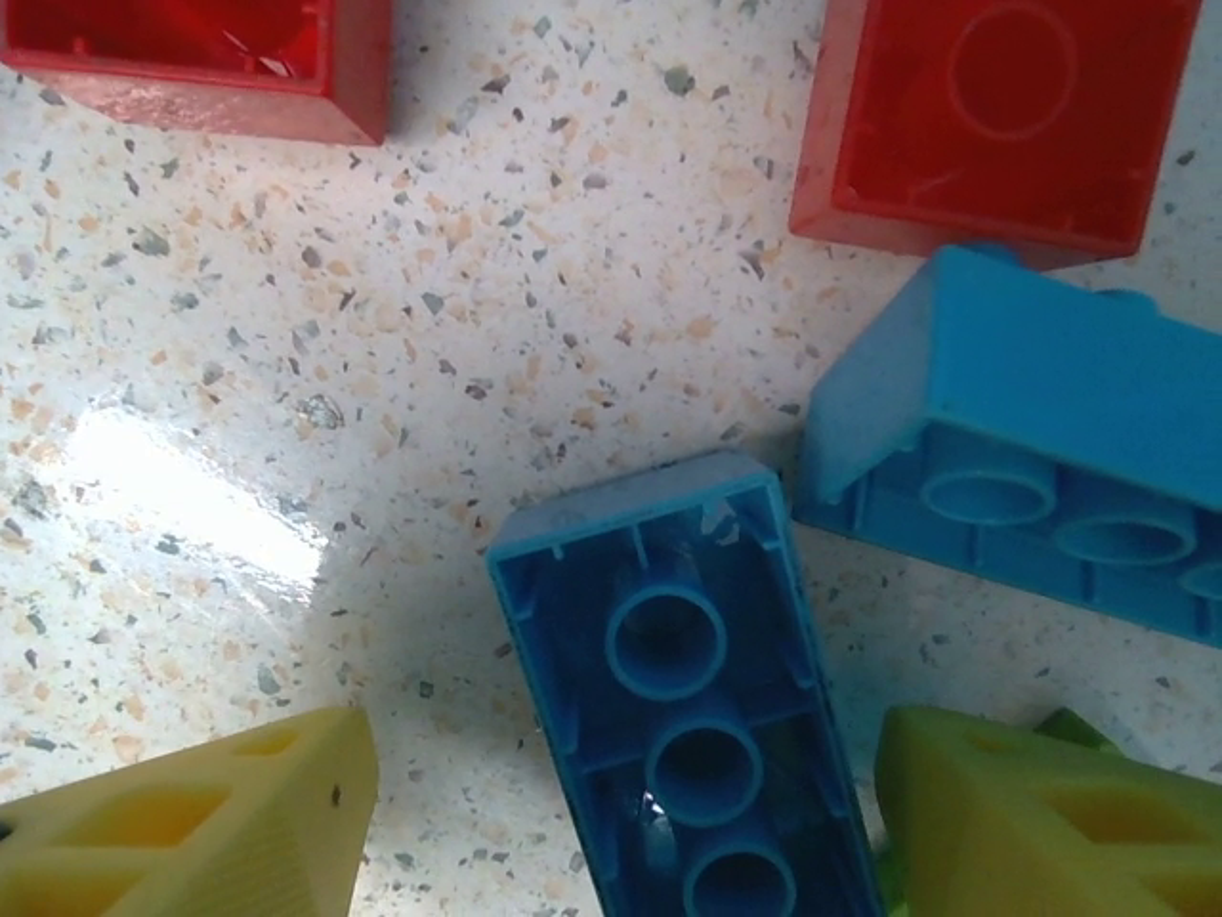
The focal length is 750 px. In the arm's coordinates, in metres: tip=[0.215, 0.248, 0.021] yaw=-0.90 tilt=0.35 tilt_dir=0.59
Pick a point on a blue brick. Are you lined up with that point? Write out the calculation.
Blue brick: pixel (655, 648)
Where the gripper would land: (625, 744)
Offset right in the image ≈ 0.004 m
Offset up in the image ≈ 0.011 m
Image right, in the arm's axes = (cos(yaw), sin(yaw)) = (cos(-0.90), sin(-0.90)) = (0.622, -0.783)
Image up, in the arm's axes = (-sin(yaw), cos(yaw)) = (0.783, 0.622)
Move = offset right × image right + offset up × image up = 0.004 × (0.622, -0.783) + 0.011 × (0.783, 0.622) = (0.011, 0.004) m
Goal = tip + move = (0.215, 0.248) + (0.011, 0.004) = (0.226, 0.252) m
Length of the move = √(0.011² + 0.004²) = 0.012 m
Lined up (within 0.02 m)? 0.012 < 0.02, so yes
